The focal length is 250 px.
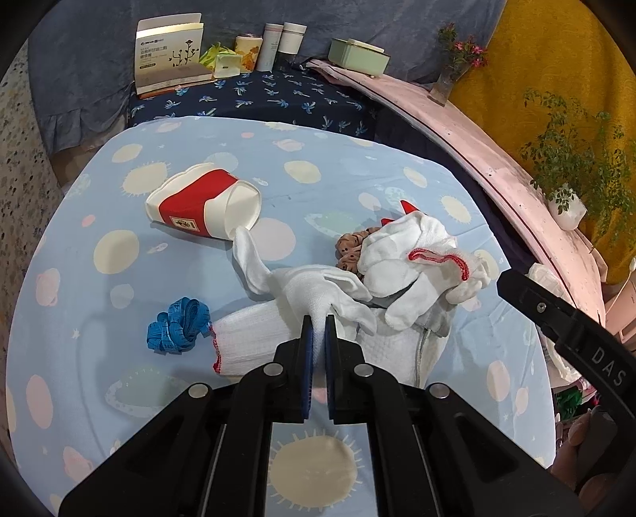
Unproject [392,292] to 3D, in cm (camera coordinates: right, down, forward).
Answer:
(5.2, 2.4, 16.6)

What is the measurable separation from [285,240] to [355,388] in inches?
6.59

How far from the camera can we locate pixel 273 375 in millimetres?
72

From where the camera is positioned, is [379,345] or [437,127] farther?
[437,127]

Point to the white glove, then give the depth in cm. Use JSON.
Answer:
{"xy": [318, 294], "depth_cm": 12.3}

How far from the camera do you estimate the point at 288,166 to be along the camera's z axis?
288mm

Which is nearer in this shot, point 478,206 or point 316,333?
point 316,333

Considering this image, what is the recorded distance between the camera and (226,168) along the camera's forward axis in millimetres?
260

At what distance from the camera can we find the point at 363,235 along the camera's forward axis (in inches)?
9.39

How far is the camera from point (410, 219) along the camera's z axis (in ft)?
0.707

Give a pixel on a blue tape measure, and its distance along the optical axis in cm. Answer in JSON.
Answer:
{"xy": [179, 325], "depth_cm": 13.5}

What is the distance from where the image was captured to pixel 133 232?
186mm

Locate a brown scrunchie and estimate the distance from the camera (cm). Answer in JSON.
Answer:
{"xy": [352, 248], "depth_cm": 22.3}

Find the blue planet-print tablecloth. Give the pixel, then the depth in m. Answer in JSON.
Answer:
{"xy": [357, 170], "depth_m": 0.327}

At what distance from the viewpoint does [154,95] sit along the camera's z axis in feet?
1.317

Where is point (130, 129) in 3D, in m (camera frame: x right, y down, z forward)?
(-0.328, -0.224, 0.285)

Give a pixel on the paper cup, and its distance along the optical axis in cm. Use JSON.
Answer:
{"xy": [202, 207], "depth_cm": 16.8}

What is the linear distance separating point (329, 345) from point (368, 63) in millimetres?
938

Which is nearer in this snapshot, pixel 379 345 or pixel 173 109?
pixel 379 345

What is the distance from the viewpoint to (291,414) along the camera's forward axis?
0.063m

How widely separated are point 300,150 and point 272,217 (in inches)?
5.47

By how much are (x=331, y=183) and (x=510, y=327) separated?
1.009ft
